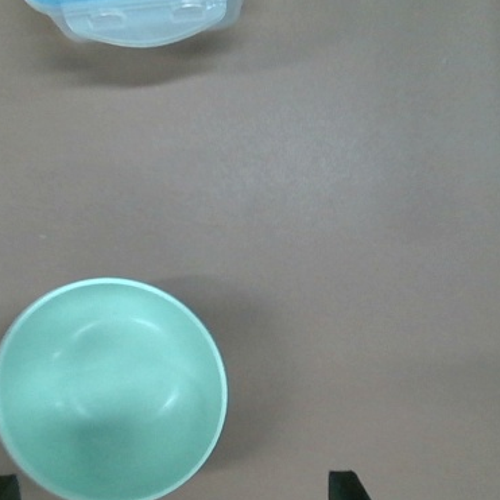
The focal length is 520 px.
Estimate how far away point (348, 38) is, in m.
0.324
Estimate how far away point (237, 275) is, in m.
0.340
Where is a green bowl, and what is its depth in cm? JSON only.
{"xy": [108, 382], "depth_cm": 34.1}
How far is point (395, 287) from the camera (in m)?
0.341
